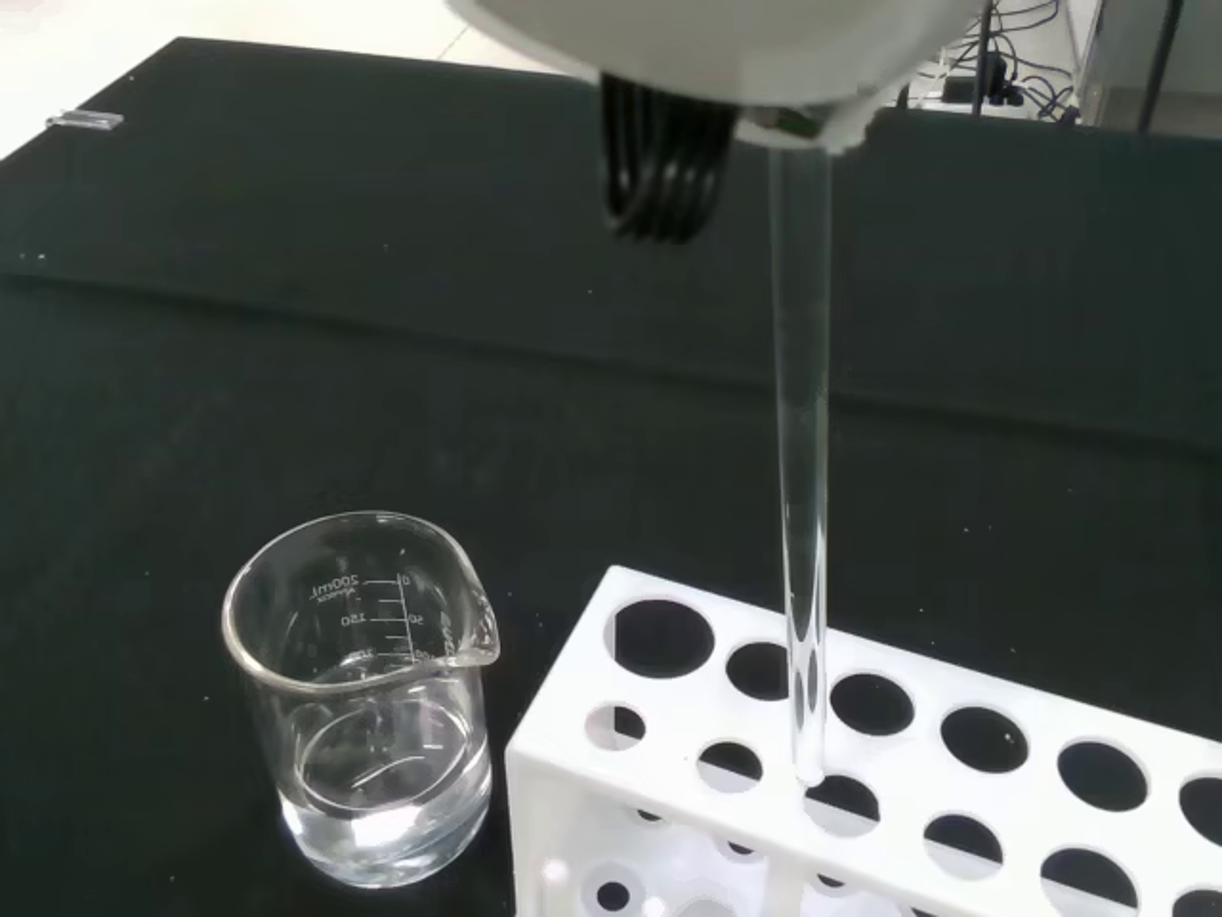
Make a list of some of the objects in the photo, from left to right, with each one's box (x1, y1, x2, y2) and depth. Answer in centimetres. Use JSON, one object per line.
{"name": "glass beaker", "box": [221, 512, 498, 888], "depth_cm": 37.8}
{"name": "white test tube rack", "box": [506, 567, 1222, 917], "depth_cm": 28.8}

